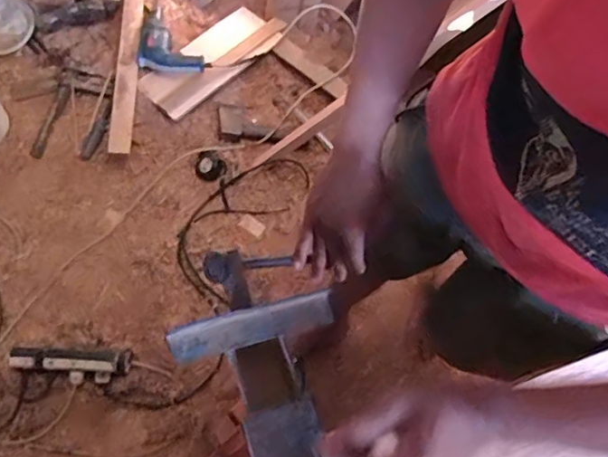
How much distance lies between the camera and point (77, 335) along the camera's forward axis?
1.337m

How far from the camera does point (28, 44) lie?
63.70 inches

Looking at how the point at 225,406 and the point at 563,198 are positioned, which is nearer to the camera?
the point at 563,198

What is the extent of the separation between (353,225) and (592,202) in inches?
12.71

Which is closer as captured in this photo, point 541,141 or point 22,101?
point 541,141

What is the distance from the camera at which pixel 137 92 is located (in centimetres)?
152.0

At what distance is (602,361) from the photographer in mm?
600

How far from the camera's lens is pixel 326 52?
1676mm

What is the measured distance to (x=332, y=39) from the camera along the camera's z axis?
5.529 ft

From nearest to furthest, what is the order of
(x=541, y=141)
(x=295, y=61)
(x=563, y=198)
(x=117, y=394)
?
(x=563, y=198), (x=541, y=141), (x=117, y=394), (x=295, y=61)

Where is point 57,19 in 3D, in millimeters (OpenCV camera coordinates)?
(-754, -638, 1647)

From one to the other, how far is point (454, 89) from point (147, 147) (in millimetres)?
1106

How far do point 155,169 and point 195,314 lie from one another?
406 millimetres

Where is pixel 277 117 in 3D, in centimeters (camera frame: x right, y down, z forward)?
(-7.9, -31.8, 158.1)

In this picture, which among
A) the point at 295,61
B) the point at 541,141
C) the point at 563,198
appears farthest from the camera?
the point at 295,61

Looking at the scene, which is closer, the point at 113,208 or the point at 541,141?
the point at 541,141

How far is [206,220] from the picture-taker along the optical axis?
1447 mm

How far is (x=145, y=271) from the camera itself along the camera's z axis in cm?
138.7

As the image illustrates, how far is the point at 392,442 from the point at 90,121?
1.354 m

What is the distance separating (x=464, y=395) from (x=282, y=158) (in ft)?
3.702

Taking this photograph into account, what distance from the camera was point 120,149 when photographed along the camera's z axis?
1.488m

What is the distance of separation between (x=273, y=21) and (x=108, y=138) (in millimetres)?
617

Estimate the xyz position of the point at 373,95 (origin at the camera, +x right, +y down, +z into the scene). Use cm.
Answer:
(6.8, -13.5, 56.6)
